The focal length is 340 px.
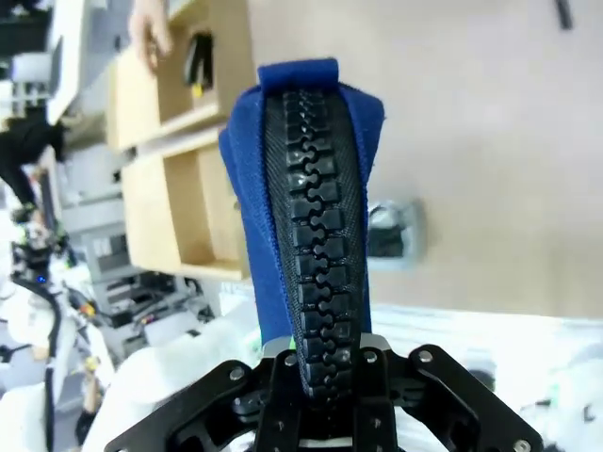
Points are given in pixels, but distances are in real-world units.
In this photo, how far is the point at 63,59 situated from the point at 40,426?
1.677 m

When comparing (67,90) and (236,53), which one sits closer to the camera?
(236,53)

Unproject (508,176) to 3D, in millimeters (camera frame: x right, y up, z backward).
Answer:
(237, 66, -342)

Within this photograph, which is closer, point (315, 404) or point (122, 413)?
point (315, 404)

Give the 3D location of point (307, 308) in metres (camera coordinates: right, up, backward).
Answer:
(0.002, -0.020, -0.093)

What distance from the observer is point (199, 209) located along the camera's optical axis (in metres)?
0.676

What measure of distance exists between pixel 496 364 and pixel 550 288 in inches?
10.41

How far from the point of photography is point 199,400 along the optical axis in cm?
9.1

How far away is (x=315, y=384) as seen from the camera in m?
0.094

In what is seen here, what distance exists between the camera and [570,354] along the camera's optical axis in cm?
42.9

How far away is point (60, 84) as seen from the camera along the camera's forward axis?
1.343 m

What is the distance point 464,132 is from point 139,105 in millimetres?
602

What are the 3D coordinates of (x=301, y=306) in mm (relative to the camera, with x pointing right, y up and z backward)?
(0, -20, -93)

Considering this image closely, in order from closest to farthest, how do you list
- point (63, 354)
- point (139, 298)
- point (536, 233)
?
1. point (536, 233)
2. point (63, 354)
3. point (139, 298)

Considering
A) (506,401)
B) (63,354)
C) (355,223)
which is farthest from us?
(63,354)

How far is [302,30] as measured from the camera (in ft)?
1.523

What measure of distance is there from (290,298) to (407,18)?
425mm

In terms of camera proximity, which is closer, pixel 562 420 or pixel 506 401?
pixel 562 420

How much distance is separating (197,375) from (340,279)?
0.703 m

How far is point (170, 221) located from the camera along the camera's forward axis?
0.634 metres

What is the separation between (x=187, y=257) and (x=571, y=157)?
2.135ft

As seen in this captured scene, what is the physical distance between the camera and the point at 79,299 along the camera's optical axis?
2.063m

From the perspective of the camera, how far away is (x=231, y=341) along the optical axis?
777 millimetres
